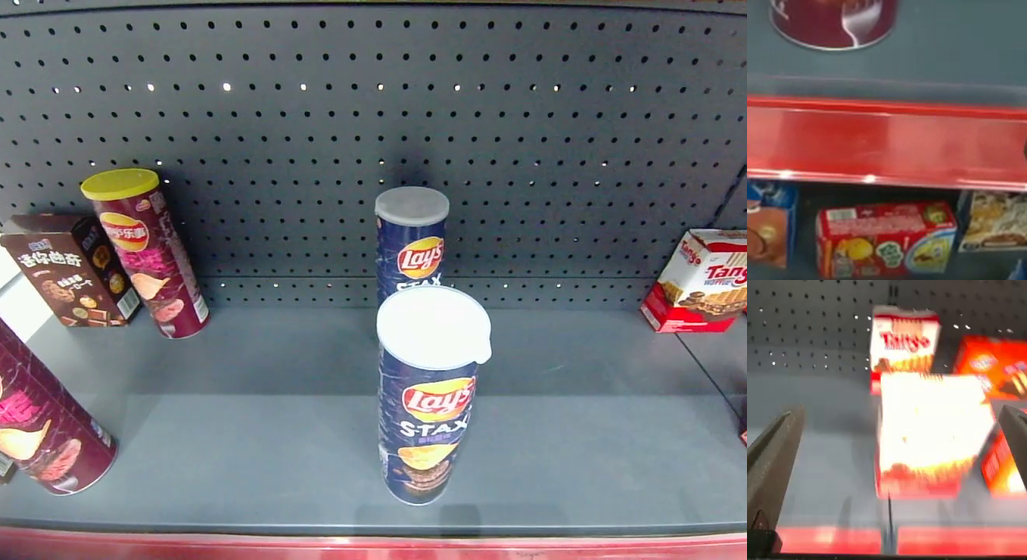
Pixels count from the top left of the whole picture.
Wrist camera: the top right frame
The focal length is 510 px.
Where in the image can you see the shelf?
(990, 50)

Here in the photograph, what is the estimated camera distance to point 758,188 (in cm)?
54.4

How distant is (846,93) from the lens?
274 mm

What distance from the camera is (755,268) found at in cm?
59.7

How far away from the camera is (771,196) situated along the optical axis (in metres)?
0.548
